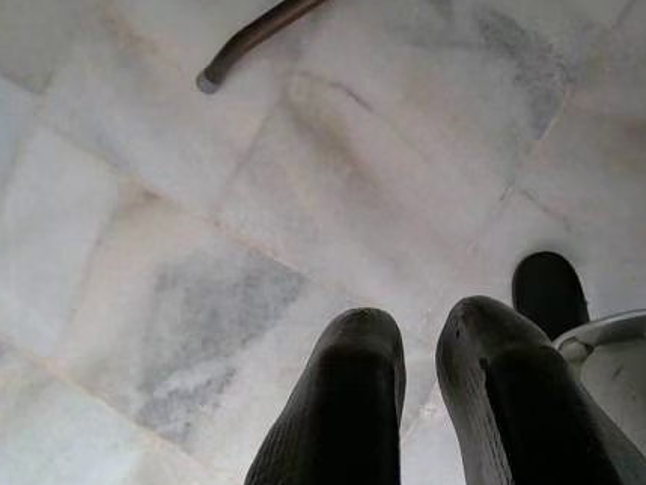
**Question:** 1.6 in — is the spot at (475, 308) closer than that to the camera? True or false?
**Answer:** False.

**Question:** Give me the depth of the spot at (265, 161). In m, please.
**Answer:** 0.734 m.

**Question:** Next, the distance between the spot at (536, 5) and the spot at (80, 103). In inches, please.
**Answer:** 22.2 in.

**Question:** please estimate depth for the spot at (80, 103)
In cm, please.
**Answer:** 81.2 cm.

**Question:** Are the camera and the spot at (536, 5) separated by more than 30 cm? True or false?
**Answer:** True.

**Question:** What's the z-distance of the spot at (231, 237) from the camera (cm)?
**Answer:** 73.7 cm.

